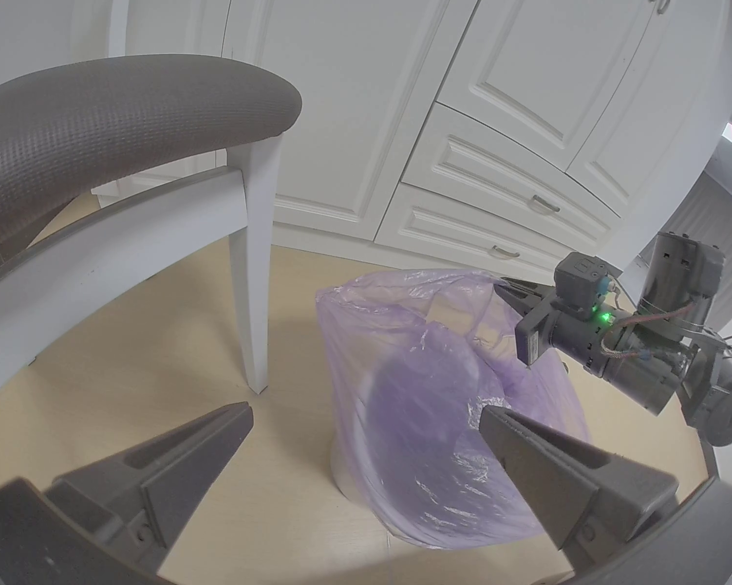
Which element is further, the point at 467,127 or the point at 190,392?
the point at 467,127

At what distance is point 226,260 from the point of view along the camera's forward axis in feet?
1.855

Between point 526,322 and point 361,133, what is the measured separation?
0.443 m

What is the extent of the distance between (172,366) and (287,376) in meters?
0.213

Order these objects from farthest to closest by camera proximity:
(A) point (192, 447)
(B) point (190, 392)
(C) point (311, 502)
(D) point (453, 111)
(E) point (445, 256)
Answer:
(E) point (445, 256)
(D) point (453, 111)
(B) point (190, 392)
(C) point (311, 502)
(A) point (192, 447)

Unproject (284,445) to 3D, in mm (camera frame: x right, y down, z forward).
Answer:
(-132, 248, 362)

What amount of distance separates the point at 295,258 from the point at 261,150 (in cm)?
53.3

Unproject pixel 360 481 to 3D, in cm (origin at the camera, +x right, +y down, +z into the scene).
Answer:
(-0.4, 15.1, 17.4)

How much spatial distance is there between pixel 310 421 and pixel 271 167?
0.398 m

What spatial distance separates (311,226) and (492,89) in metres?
0.501

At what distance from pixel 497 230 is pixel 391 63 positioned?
1.618ft

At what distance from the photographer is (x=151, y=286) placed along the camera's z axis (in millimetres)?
450

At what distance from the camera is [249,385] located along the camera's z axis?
39.0 centimetres

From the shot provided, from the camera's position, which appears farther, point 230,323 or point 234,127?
point 230,323

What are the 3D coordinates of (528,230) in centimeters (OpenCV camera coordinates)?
(47.0, -17.6, 64.3)

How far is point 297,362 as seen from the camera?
1.531 feet

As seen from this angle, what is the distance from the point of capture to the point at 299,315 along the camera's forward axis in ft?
1.766

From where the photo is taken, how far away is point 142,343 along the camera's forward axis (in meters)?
0.373

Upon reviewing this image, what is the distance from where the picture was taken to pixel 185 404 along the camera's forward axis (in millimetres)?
344

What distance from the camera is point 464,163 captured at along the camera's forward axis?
0.492m

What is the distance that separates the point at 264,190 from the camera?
5.88 inches

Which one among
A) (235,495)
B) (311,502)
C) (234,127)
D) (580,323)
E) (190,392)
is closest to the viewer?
(234,127)
